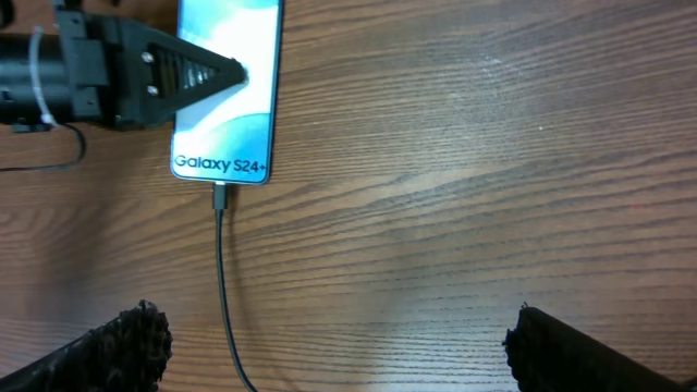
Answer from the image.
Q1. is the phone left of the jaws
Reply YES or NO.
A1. YES

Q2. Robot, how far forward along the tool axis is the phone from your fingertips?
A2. About 21.1 cm

